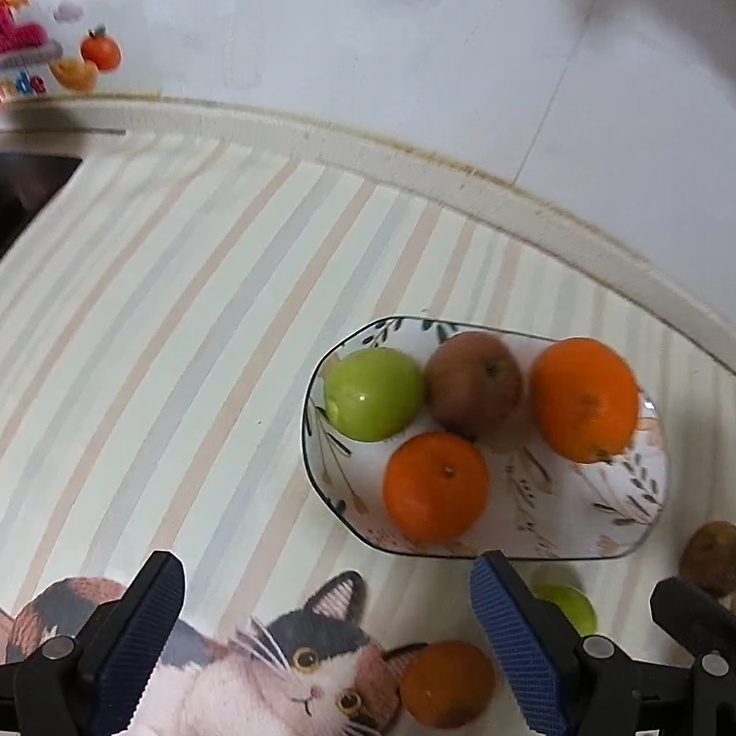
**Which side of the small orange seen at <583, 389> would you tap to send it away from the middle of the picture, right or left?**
left

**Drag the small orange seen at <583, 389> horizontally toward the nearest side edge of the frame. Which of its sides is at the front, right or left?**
right

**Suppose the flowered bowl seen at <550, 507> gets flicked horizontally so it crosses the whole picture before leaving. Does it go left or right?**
left

